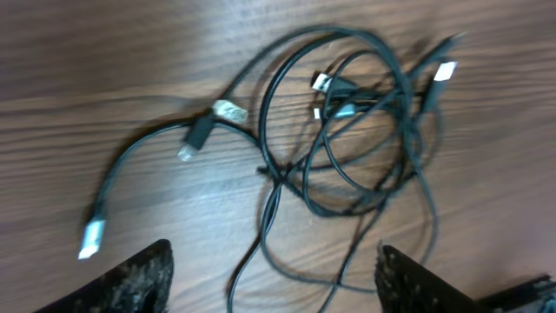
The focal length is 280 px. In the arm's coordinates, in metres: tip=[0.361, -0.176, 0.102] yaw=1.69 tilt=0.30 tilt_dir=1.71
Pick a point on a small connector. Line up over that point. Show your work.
Small connector: at (95, 225)
Spot straight below the gripper: (229, 137)
Offset right in the picture ≈ -0.093 m
Offset up in the picture ≈ -0.052 m
Picture right, in the arm's axes = (cos(yaw), sin(yaw)) = (cos(1.69), sin(1.69)) = (-0.119, 0.993)
Picture up, in the arm's axes = (-sin(yaw), cos(yaw)) = (-0.993, -0.119)
Move = offset right × picture right + offset up × picture up = -0.093 × (-0.119, 0.993) + (-0.052) × (-0.993, -0.119) = (0.063, -0.086) m
Target = tip + move = (0.361, -0.176) + (0.063, -0.086) = (0.424, -0.262) m
Length of the move = √(0.063² + (-0.086)²) = 0.107 m
Lined up already (within 0.02 m)? 0.107 ≥ 0.02, so no
